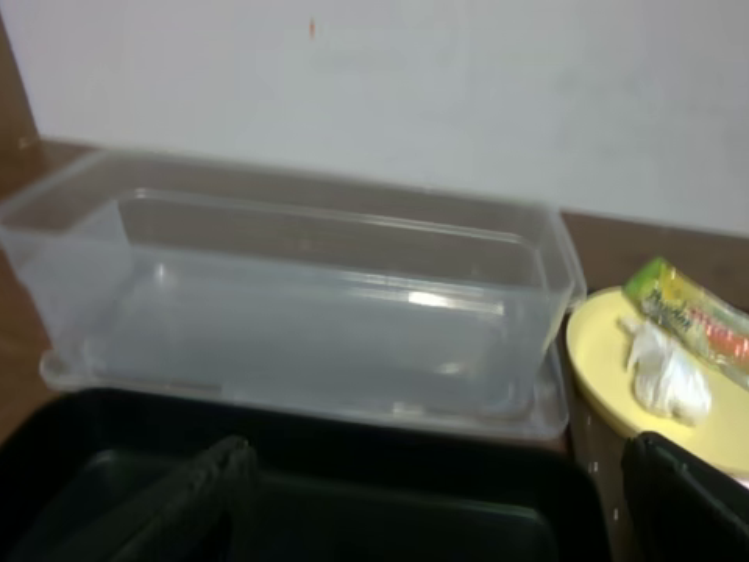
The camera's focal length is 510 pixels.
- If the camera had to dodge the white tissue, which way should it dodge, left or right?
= left
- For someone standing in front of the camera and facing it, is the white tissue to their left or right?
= left
